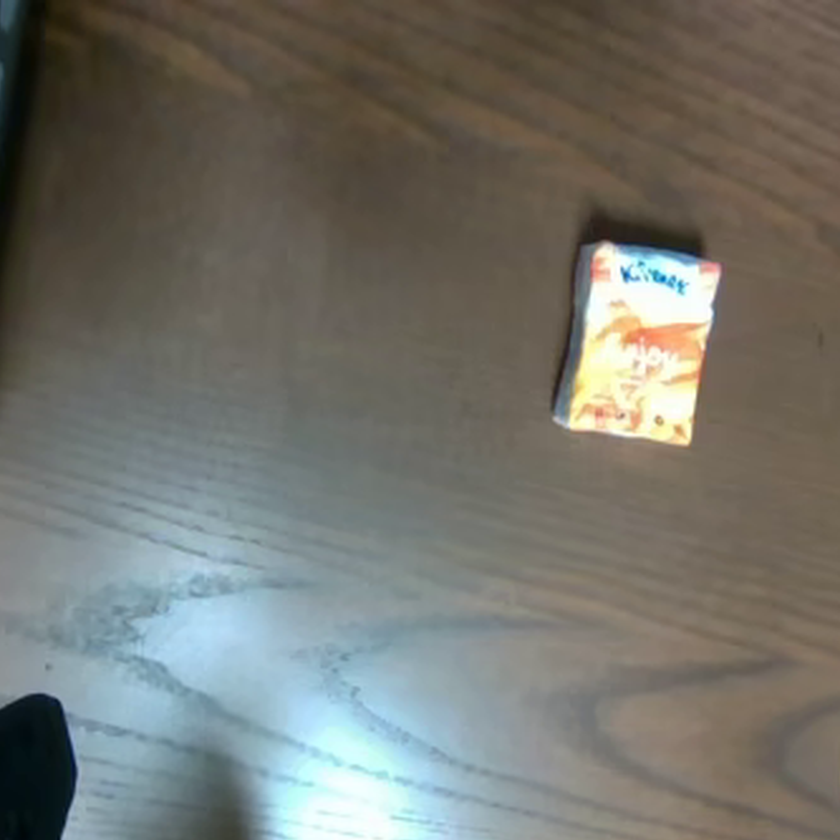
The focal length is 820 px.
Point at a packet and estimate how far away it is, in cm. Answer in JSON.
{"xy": [647, 288], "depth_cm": 30.9}
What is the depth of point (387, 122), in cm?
31.6
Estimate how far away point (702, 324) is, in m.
0.318
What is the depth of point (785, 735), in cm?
37.8
